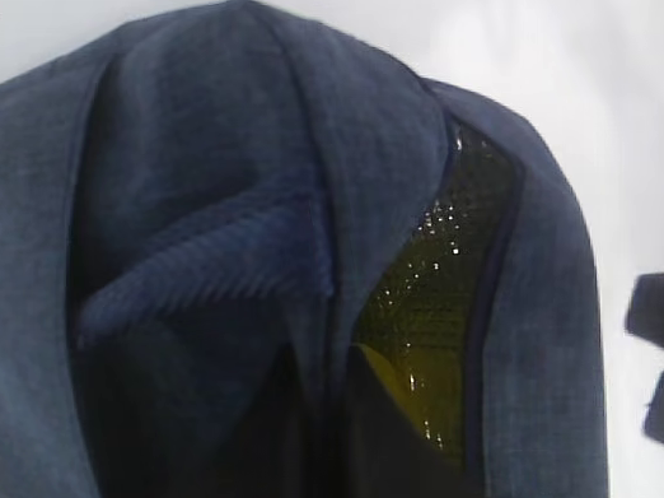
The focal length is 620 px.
<question>Along the viewing direction, how far away is the spot at pixel (618, 154) (centimetres)?</question>
<answer>48.4 cm</answer>
<question>How far is the spot at pixel (551, 130) from where the picture was taken (centimetres)?</question>
<answer>44.5 cm</answer>
<question>what is distance of the spot at pixel (74, 31) to the camera
Answer in centimetres.</question>
<answer>27.8 cm</answer>
<question>The spot at pixel (637, 438) is how far from the camera (centimetres)?</question>
<answer>47.5 cm</answer>
<question>Is distance camera to the spot at pixel (386, 483) smaller than 10 cm?</question>
<answer>Yes</answer>
<question>Of the spot at pixel (613, 469) and the spot at pixel (417, 66), which has the smaller depth?</question>
<answer>The spot at pixel (417, 66)</answer>
